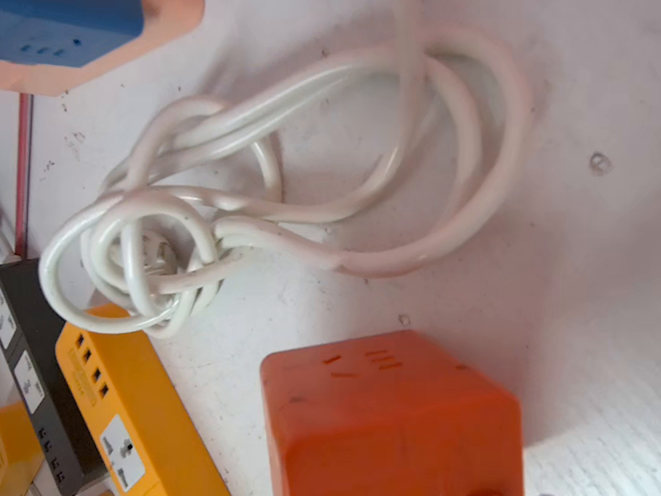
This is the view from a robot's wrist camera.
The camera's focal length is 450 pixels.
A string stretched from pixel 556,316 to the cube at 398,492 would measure 7.2 cm.
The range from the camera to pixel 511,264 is 14.2 cm.
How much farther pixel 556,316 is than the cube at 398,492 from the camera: 3.6 cm.
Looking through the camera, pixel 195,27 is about 21.0 cm away.
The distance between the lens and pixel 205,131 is 17.1 cm.
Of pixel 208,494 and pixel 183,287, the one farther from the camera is pixel 208,494.
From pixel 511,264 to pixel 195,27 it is 16.9 cm.
